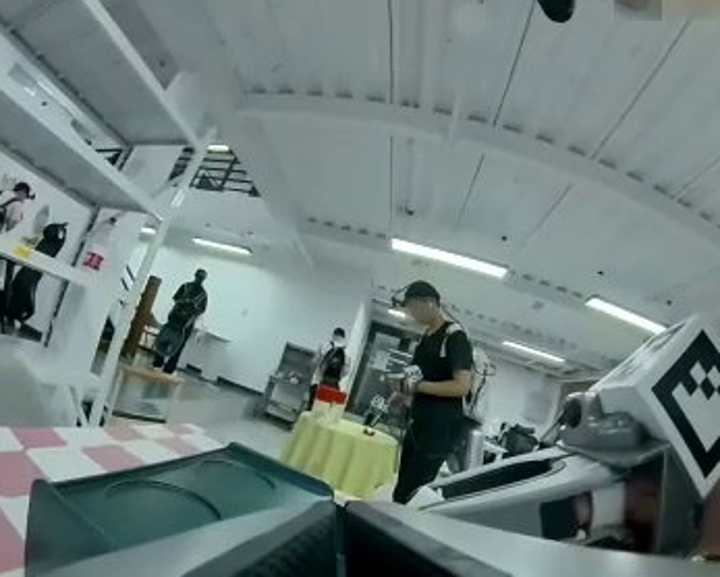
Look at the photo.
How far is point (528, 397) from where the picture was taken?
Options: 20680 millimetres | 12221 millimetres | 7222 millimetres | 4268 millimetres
4268 millimetres
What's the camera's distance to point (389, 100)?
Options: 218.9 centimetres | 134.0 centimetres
218.9 centimetres
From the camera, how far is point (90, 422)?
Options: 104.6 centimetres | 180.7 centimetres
104.6 centimetres
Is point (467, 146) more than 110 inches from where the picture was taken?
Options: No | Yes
No
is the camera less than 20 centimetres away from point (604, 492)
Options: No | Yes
Yes
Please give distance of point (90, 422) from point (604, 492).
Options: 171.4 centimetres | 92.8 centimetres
171.4 centimetres
